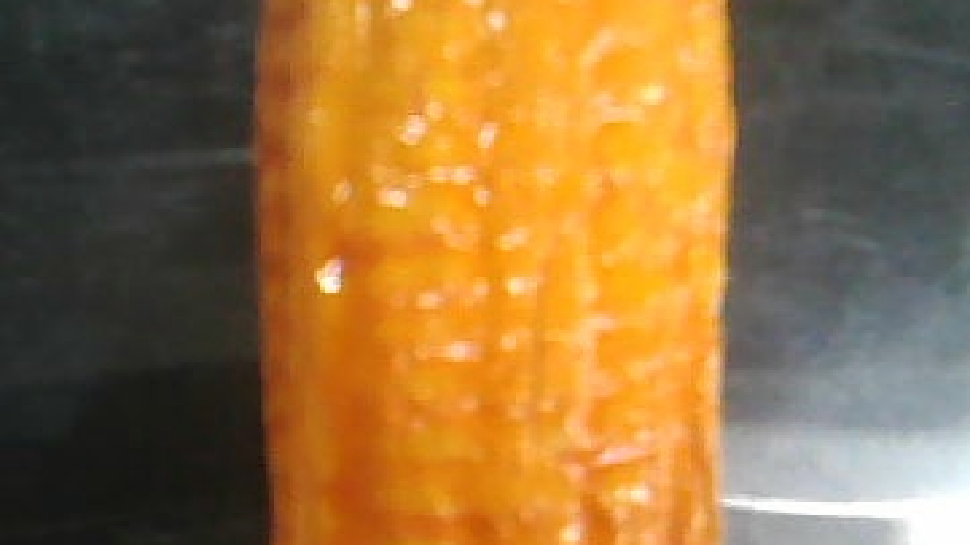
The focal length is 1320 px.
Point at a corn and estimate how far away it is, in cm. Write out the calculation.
Location: (493, 52)
Endpoints: (272, 469), (716, 469)
Size in pixels = 716 - 272 = 444 px
True size: about 3.6 cm
Distance from the camera = focal length * true size / size in pixels = 1320 * 3.6 / 444 = 10.7 cm
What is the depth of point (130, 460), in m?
0.14
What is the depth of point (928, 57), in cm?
13.3
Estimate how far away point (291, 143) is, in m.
0.10
